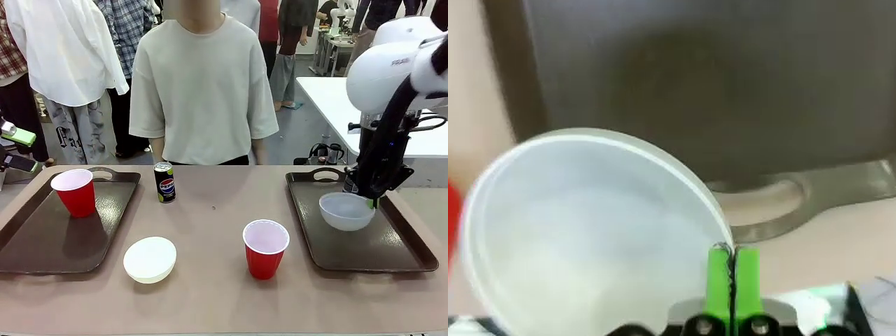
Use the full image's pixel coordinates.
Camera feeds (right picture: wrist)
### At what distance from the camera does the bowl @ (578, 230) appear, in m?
It's roughly 0.18 meters from the lens.

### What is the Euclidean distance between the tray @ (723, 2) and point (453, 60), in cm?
That's roughly 18 centimeters.

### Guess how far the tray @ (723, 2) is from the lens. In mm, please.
Close to 245 millimeters.

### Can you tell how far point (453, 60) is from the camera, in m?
That's 0.27 meters.

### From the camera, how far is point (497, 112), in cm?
Approximately 29 centimeters.

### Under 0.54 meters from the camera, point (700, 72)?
Yes

